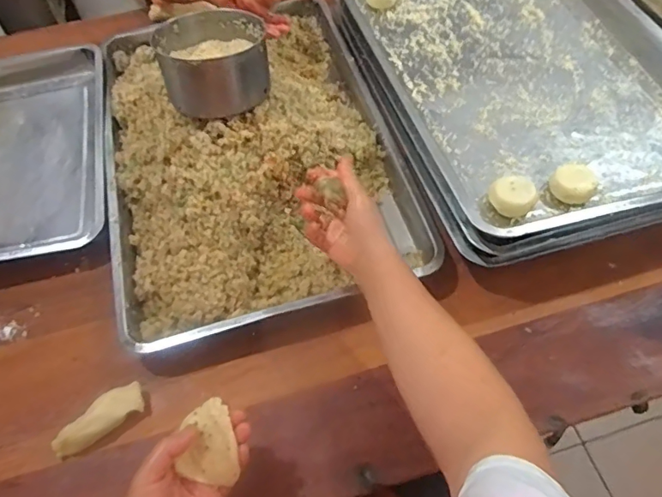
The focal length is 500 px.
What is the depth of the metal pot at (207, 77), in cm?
63.7
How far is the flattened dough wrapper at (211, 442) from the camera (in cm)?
44.3
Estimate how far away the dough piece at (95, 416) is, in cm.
53.0
